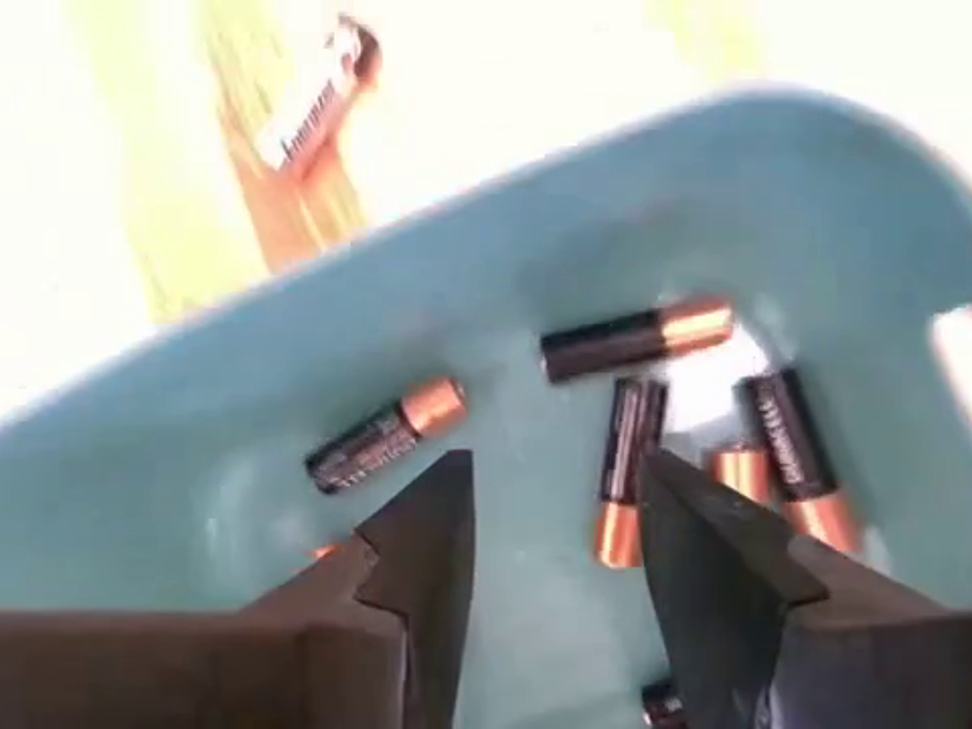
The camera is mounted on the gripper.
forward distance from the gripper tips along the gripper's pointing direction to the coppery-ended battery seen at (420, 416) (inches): 2.5
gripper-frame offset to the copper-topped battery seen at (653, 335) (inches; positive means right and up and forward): (+1.2, +0.3, +2.5)
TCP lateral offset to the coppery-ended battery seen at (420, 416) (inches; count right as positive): -1.2
